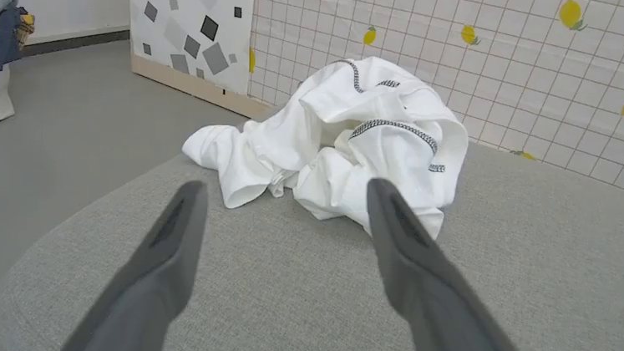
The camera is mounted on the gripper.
Need depth of pixel (469, 158) from the camera. Use centimetres. Its depth is about 49.8 centimeters.
What is the depth value of pixel (48, 62)? Use centimetres. It's about 151.6 centimeters away.
Given pixel (342, 183) and pixel (144, 120), return the one farther from the camera. Pixel (144, 120) is deeper.
Would you say pixel (500, 287) sits under 20 centimeters away from the camera? Reply YES or NO. NO
How far is pixel (342, 183) away from pixel (487, 68)? Use centimetres. My estimate is 80.8 centimeters.
